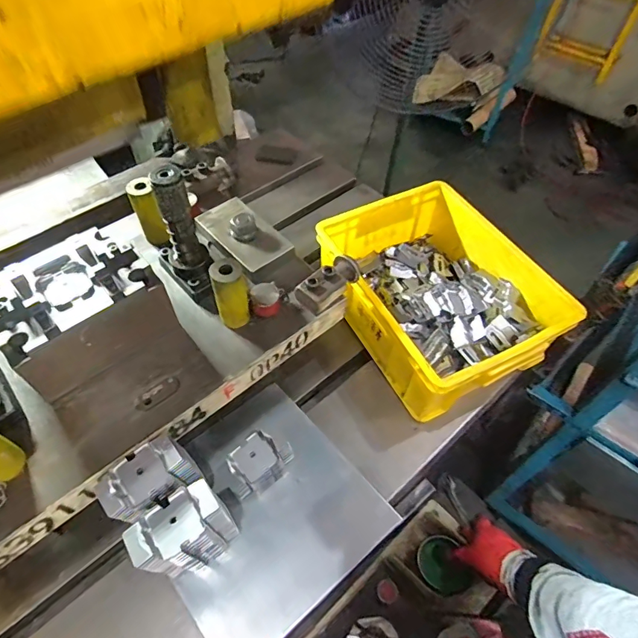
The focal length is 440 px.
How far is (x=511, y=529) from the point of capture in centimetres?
143.7

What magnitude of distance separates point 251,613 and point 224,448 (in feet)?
0.668

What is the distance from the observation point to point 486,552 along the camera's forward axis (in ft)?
1.947

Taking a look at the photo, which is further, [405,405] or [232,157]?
[232,157]

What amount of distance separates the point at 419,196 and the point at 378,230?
0.303 ft

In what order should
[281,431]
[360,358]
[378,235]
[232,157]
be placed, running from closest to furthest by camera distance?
1. [281,431]
2. [360,358]
3. [378,235]
4. [232,157]

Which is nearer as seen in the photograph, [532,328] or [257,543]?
[257,543]

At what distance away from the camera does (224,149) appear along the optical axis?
3.195ft

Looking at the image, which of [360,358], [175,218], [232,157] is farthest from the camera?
[232,157]

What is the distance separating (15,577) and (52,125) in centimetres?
53.8

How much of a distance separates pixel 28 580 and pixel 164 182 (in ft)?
1.703

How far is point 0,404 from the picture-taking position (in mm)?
484

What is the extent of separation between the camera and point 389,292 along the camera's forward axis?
71.8cm

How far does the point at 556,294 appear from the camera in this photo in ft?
2.161

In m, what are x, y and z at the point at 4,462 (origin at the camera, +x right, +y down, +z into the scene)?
(-0.333, 0.151, 0.448)

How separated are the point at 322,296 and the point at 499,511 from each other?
1.253 meters

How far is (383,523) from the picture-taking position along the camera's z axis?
575mm

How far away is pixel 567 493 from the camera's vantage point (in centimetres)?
150.2

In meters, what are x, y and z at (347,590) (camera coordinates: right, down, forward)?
(0.041, 0.409, 0.658)

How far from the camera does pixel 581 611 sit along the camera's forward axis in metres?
0.439

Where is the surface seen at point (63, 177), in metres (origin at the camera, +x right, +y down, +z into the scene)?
(-0.662, -0.365, 1.103)

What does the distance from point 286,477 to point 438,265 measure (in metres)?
0.444

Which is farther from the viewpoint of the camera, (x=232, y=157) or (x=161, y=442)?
(x=232, y=157)
